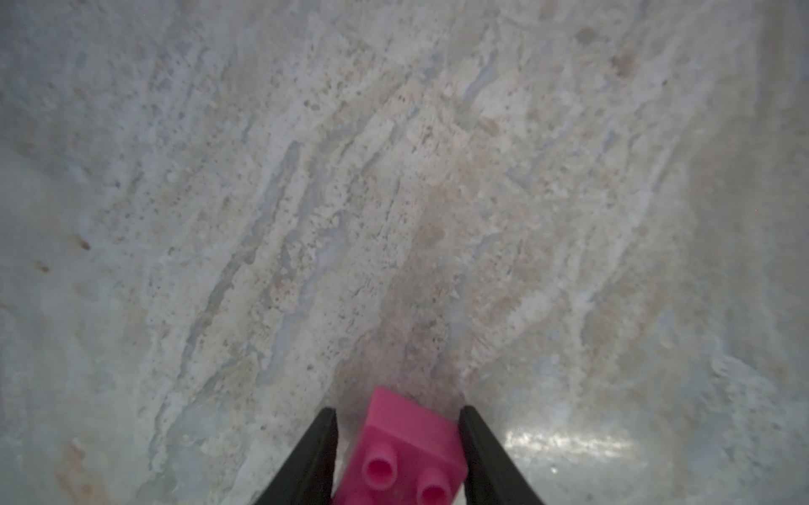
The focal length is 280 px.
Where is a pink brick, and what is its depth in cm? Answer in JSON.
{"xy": [405, 463], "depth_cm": 7.8}
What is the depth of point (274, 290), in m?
0.102
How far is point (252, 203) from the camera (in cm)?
10.0
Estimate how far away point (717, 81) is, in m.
0.082
